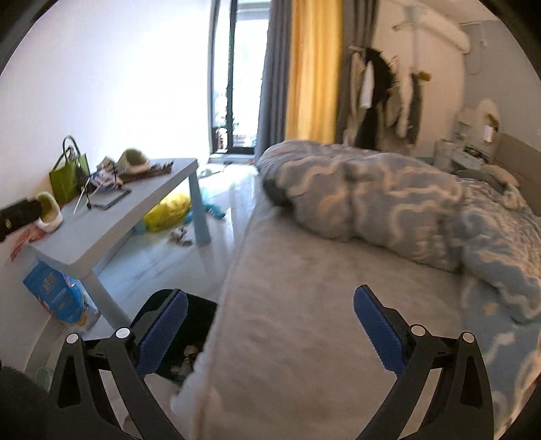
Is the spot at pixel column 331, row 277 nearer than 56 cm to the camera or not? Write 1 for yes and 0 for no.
1

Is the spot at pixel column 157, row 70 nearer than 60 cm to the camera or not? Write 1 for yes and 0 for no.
0

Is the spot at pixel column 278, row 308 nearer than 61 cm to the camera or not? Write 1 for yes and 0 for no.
1

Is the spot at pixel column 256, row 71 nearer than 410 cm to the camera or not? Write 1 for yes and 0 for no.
1

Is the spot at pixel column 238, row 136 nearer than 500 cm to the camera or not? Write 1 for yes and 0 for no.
1

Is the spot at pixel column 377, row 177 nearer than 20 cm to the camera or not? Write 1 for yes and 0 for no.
0

